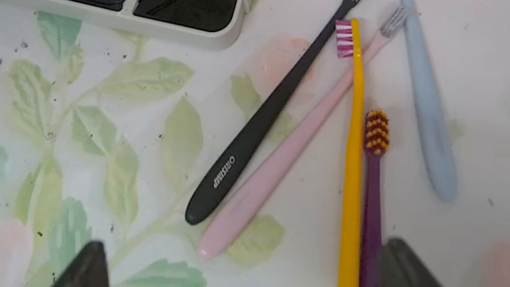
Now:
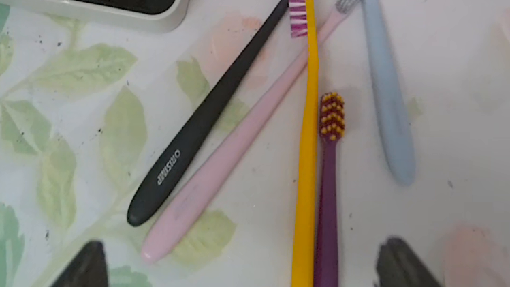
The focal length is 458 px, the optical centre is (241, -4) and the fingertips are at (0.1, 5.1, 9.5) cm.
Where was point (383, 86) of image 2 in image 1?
[425, 107]
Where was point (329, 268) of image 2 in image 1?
[373, 275]
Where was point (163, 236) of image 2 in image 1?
[218, 235]
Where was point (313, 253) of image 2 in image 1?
[358, 260]
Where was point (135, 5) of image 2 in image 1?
[194, 23]
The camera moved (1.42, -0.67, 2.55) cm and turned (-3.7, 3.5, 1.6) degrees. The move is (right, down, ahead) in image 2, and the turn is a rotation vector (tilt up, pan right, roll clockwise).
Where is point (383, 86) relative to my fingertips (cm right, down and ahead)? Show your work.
In image 1: (425, 107)
Lens distortion: small, but non-square pixels can throw off triangulation
Depth ≈ 25.9 cm
Right of the camera ≈ 8.0 cm
Down from the camera ≈ 4.7 cm
From the fingertips = (right, down, depth) - fingertips = (8.0, 4.7, 25.9) - (0.1, 5.1, 9.5) = (7.9, -0.4, 16.4) cm
If I closed now, would that point be between the fingertips? no
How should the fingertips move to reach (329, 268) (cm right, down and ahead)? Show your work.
In image 1: (373, 275)
Lens distortion: small
Corrected for the turn = (373, 275) rotated by (3.7, -3.5, -1.6) degrees = (346, 229)
Disparity in y = 229 - 268 = -39 px
Pixels from centre = 229 - (-4) = 233 px
Depth = (focal length * move down - pixels from centre * move ahead) / disparity = (458 * (-0.67) - 233 * 2.55) / (-39) = (-306.86 - 594.15) / (-39) = -901.01 / (-39) = 23.1 cm
Right of the camera ≈ 4.4 cm
Down from the camera ≈ 12.8 cm
From the fingertips = (right, down, depth) - fingertips = (4.4, 12.8, 23.1) - (0.1, 5.1, 9.5) = (4.3, 7.7, 13.6) cm
If I closed now, would that point be between the fingertips? no
